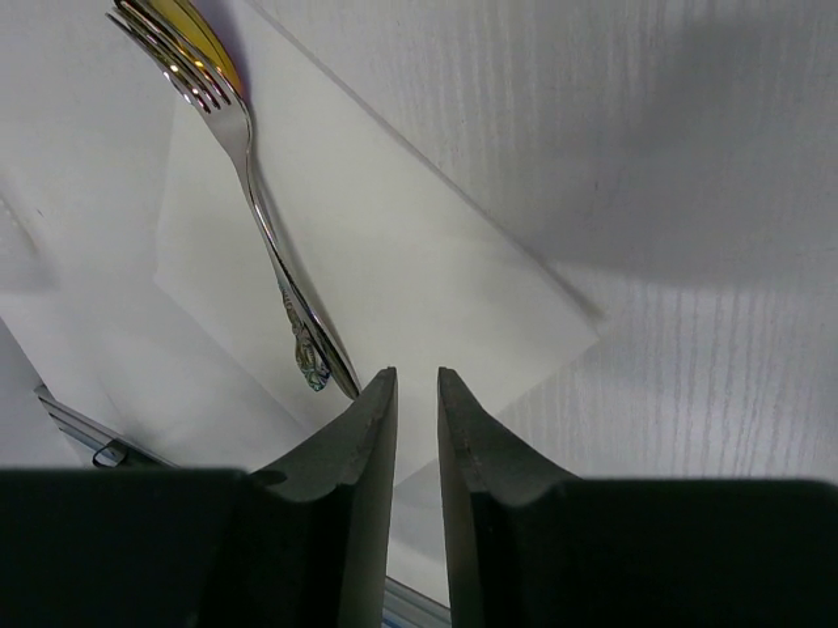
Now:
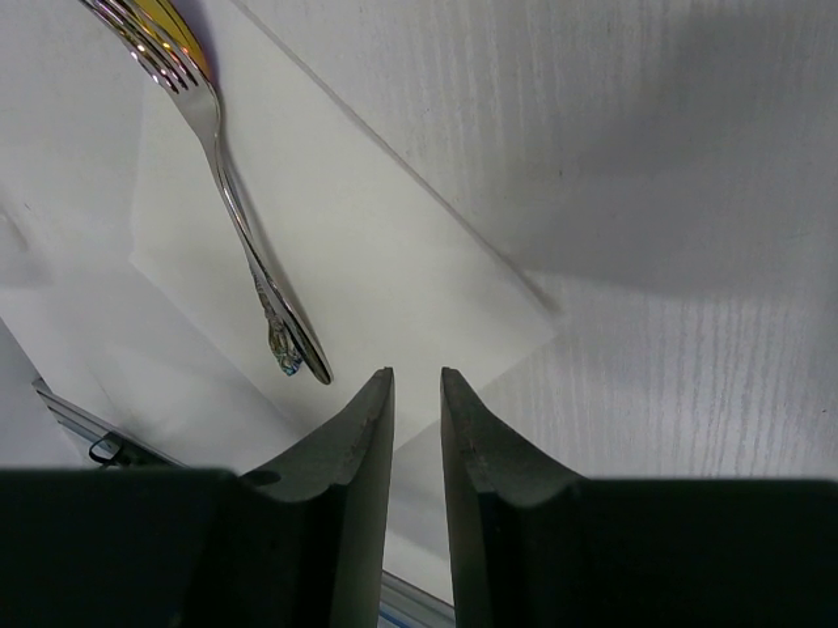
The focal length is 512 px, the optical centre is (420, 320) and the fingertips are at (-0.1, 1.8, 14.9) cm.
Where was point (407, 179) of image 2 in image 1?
[442, 187]
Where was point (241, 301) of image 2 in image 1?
[267, 315]
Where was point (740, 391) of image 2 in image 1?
[772, 402]
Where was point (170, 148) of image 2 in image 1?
[198, 164]
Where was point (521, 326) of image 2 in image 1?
[554, 334]
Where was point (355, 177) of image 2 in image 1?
[388, 188]
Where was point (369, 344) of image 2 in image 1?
[397, 355]
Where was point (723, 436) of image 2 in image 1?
[753, 446]
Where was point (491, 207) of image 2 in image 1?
[525, 214]
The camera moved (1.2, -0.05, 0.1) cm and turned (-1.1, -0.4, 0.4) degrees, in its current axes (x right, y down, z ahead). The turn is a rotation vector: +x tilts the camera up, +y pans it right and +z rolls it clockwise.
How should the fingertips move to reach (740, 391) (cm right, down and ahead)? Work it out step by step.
Same point in image 1: (772, 402)
Lens distortion: small
Corrected for the turn = (772, 402) rotated by (1.1, 0.4, -0.4) degrees = (777, 390)
Parallax in x = 777 - 740 = 37 px
Pixels from centre = 777 - 420 = 357 px
Depth = (focal length * move right - pixels from centre * move ahead) / parallax = (512 * 1.2 - 357 * 0.1) / 37 = (614.4 - 35.7) / 37 = 578.7 / 37 = 15.6 cm
Right of the camera ~ 9.9 cm
Down from the camera ~ 2.2 cm
From the fingertips = (right, down, depth) - fingertips = (9.9, 2.2, 15.6) - (-0.1, 1.8, 14.9) = (10.0, 0.4, 0.7) cm
If I closed now, would that point be between the fingertips? no
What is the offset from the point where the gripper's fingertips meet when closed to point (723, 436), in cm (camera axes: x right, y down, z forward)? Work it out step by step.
Same point in image 1: (753, 446)
Lens distortion: small
Corrected for the turn = (753, 446) rotated by (1.1, 0.4, -0.4) degrees = (757, 434)
Parallax in x = 757 - 723 = 34 px
Pixels from centre = 757 - 420 = 337 px
Depth = (focal length * move right - pixels from centre * move ahead) / parallax = (512 * 1.2 - 337 * 0.1) / 34 = (614.4 - 33.7) / 34 = 580.7 / 34 = 17.1 cm
Right of the camera = (x - centre x) * depth / focal length = (723 - 420) * 17.1 / 512 = 10.1 cm
Down from the camera = (y - centre y) * depth / focal length = (436 - 320) * 17.1 / 512 = 3.9 cm
From the fingertips = (right, down, depth) - fingertips = (10.1, 3.9, 17.1) - (-0.1, 1.8, 14.9) = (10.2, 2.1, 2.2) cm
If I closed now, would that point be between the fingertips? no
